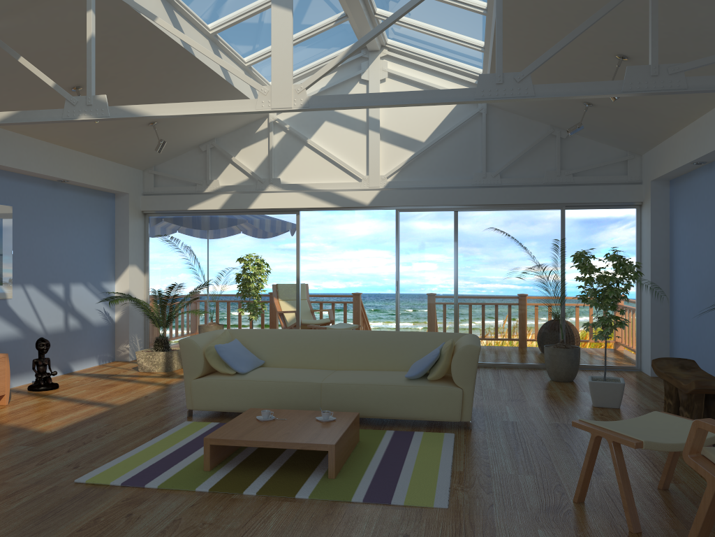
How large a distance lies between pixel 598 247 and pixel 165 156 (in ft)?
18.6

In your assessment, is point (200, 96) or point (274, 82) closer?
point (274, 82)

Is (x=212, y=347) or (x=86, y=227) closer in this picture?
(x=212, y=347)

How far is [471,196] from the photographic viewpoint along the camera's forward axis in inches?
300

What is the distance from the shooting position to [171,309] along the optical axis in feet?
24.1

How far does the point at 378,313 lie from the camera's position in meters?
14.5

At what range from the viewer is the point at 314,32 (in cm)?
702

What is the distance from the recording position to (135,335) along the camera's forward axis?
8283mm

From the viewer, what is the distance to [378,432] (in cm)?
455

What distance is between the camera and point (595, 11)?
4.30 meters

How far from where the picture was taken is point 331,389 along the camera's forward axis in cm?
480

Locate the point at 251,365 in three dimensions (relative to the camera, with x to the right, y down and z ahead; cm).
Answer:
(-88, 81, 518)

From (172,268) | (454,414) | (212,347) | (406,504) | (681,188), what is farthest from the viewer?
(172,268)

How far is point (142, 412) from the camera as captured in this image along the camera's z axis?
522cm

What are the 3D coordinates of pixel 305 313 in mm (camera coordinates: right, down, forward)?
(-811, 703, 9660)

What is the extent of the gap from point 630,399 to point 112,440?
4488 mm

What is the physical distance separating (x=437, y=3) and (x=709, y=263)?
141 inches

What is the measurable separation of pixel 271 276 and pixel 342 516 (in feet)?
17.7

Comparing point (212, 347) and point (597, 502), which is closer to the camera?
point (597, 502)

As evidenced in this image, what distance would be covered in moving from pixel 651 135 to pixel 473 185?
81.1 inches

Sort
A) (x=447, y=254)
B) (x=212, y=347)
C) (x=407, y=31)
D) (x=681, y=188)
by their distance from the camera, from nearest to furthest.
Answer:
1. (x=212, y=347)
2. (x=681, y=188)
3. (x=407, y=31)
4. (x=447, y=254)

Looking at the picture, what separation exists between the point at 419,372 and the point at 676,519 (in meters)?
2.07

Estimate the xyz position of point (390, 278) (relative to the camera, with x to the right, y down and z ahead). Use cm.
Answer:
(78, 24, 1450)
